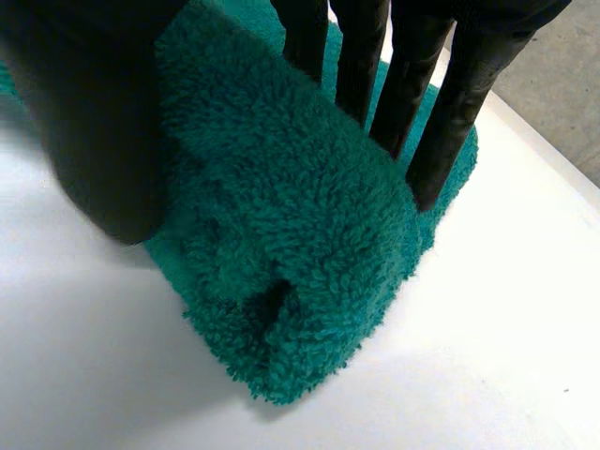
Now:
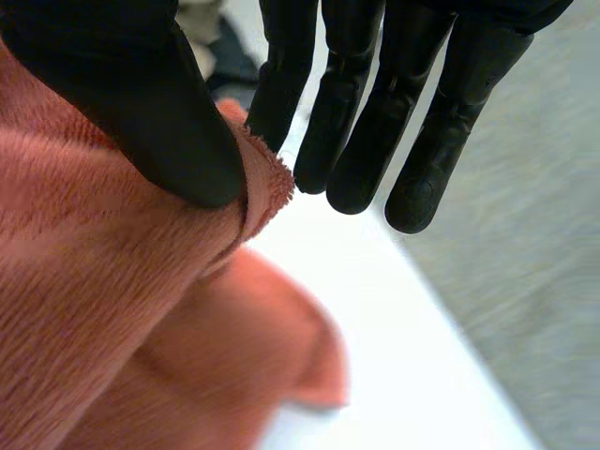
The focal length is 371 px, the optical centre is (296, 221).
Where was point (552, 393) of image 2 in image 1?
out of view
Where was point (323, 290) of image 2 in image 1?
[483, 121]
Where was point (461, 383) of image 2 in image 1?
[598, 195]
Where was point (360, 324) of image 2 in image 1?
[516, 146]
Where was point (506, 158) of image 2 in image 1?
out of view
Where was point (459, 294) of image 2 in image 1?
[587, 125]
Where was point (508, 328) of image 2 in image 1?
out of view
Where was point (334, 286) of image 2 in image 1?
[487, 120]
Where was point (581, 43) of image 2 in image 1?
out of view
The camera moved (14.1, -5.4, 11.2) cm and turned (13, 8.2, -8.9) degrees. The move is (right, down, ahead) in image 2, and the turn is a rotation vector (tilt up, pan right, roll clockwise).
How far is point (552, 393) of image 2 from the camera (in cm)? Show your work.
Same point in image 1: out of view, so can't triangulate
Depth ≈ 44.0 cm
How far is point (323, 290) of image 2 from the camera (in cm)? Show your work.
Same point in image 1: (483, 121)
Lens distortion: small
Corrected for the turn = (483, 121) rotated by (-13, -8.2, 8.9) degrees = (422, 234)
Parallax in x = 422 - 323 = 99 px
Pixels from centre = 422 - 296 = 126 px
Depth = (focal length * move right - pixels from centre * move ahead) / parallax = (371 * 14.1 - 126 * 11.2) / 99 = (5231.1 - 1411.2) / 99 = 3819.9 / 99 = 38.6 cm
